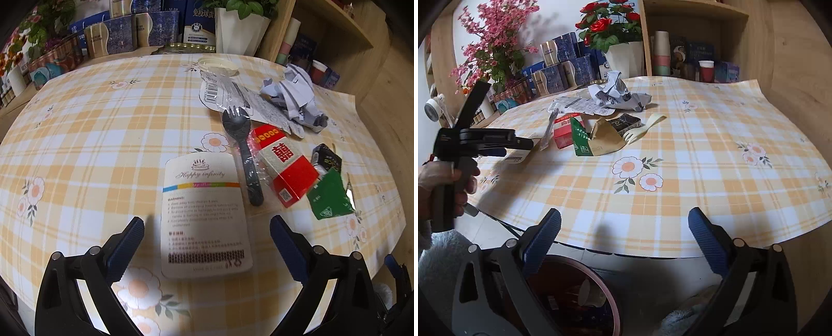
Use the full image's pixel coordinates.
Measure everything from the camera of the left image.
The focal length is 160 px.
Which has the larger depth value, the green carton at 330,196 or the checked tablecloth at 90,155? the checked tablecloth
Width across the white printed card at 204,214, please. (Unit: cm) 7.0 centimeters
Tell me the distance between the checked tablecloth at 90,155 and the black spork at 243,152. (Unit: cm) 16.8 centimeters
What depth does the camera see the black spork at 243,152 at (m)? 0.150 meters
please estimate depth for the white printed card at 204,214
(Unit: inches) 4.7 inches
